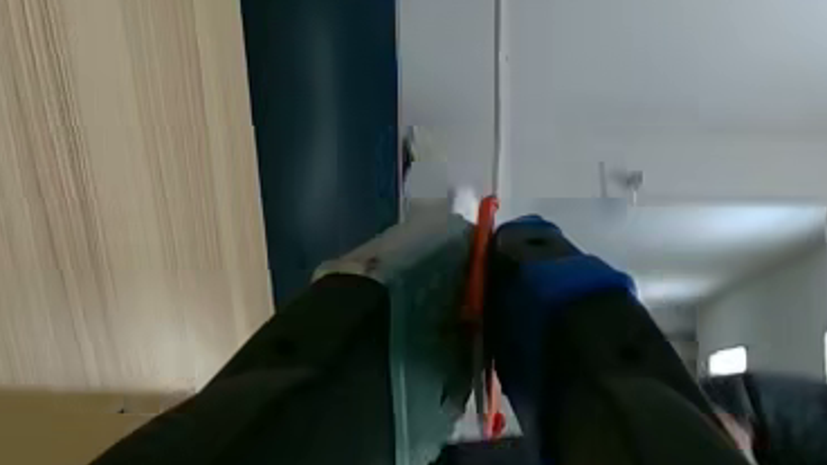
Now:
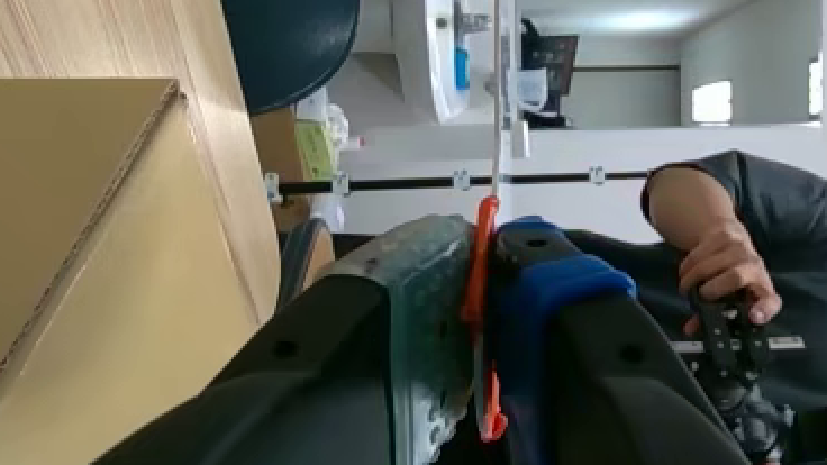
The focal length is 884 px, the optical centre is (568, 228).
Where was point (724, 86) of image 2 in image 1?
[740, 352]
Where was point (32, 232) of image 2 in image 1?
out of view
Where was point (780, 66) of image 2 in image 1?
[794, 334]
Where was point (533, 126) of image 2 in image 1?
hidden
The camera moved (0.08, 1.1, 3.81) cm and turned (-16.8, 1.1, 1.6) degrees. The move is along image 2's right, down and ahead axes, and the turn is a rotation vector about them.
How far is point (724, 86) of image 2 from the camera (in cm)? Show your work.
Match in image 1: (740, 352)
Lens distortion: small
Without the rotation = (740, 352) rotated by (16.8, -1.1, -1.6) degrees = (723, 86)
Disparity in x = 723 - 724 = -1 px, too small to triangulate
Depth by eye ≈ 297.8 cm
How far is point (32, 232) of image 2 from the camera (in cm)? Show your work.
Match in image 1: out of view, so can't triangulate
Depth by eye ≈ 14.8 cm
